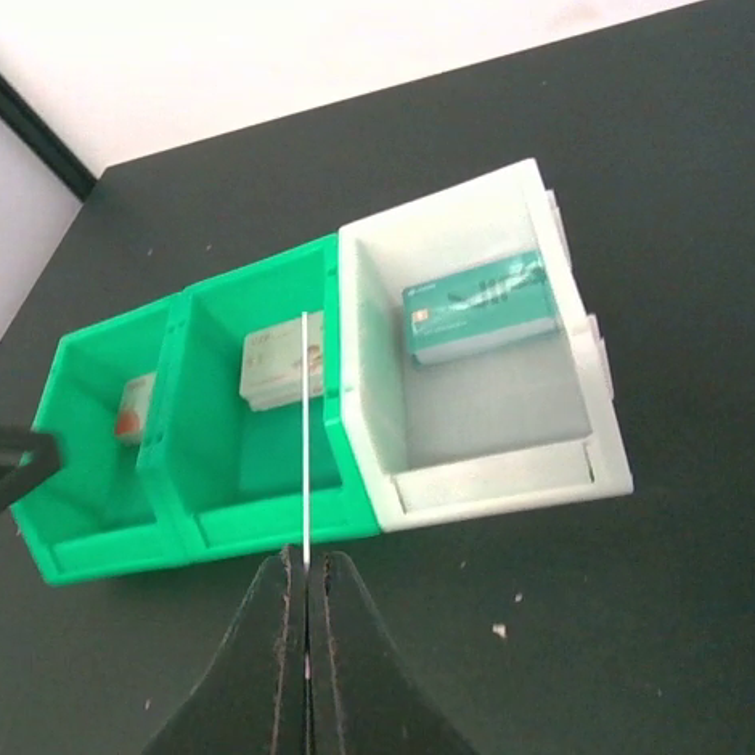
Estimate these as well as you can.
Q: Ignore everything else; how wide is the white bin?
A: Around 4.7 inches across.
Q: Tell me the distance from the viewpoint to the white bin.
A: The white bin sits about 13.9 inches away.
